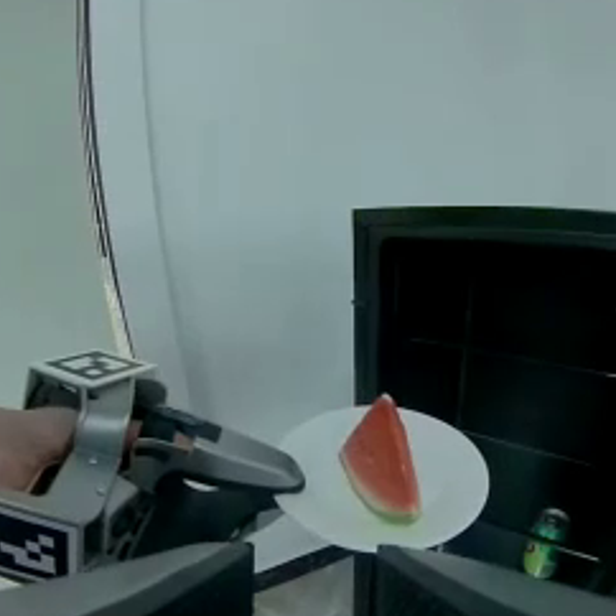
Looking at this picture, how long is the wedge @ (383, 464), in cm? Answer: about 7.1 centimetres
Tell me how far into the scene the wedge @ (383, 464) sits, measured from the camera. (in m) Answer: about 0.227 metres
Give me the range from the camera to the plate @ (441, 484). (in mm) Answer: about 236 millimetres
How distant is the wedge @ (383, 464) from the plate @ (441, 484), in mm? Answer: about 45 millimetres
